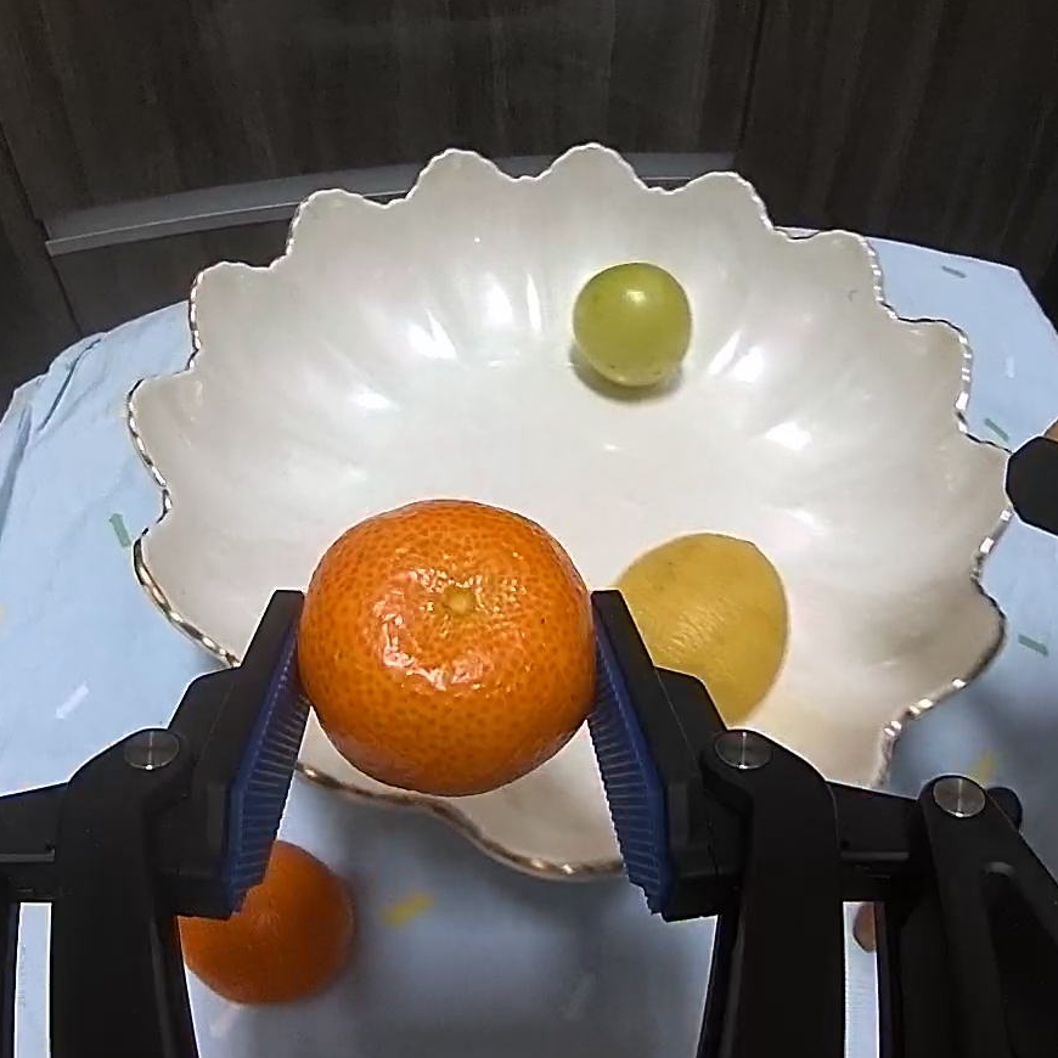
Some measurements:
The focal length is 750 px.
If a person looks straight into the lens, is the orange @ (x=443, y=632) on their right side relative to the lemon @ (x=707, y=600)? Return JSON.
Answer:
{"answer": "yes"}
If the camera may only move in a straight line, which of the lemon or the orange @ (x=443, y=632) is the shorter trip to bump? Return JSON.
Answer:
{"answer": "the orange"}
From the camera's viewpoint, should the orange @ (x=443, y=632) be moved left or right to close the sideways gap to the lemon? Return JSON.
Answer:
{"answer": "right"}
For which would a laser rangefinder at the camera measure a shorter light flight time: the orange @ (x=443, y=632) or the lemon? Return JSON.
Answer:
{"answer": "the orange"}
